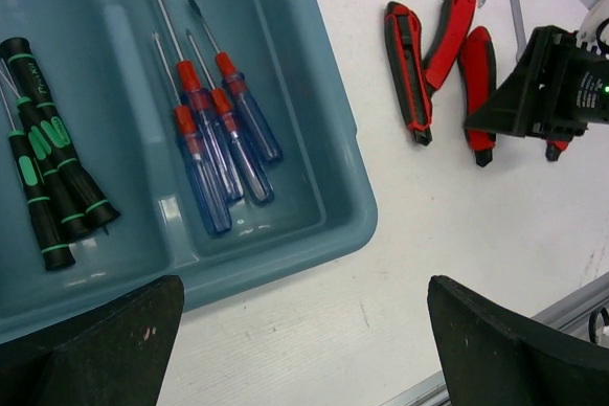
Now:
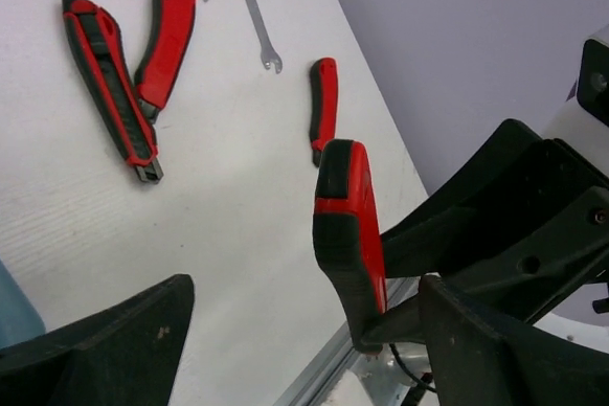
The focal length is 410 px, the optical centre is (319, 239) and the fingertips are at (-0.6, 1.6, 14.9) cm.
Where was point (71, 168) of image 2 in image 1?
[373, 124]
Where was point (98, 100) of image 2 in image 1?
[397, 78]
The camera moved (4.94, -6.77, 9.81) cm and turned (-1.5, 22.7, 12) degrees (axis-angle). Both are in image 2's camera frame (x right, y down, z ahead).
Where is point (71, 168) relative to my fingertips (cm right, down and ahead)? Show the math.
In image 1: (373, 124)
Lens distortion: small
Corrected for the turn = (373, 124) rotated by (1.5, -22.7, -12) degrees = (180, 116)
Shift in x = 180 - 71 = 109 px
Pixels from centre = 180 - 319 = -139 px
Depth = (focal length * move right - pixels from centre * move ahead) / shift = (410 * 4.94 - (-139) * 9.81) / 109 = (2025.4 - (-1363.59)) / 109 = 3388.99 / 109 = 31.1 cm
Right of the camera: about -19.1 cm
Down from the camera: about -5.4 cm
From the fingertips = (right, down, depth) - fingertips = (-19.1, -5.4, 31.1) - (-0.6, 1.6, 14.9) = (-18.5, -7.0, 16.2) cm
Between the fingers? no
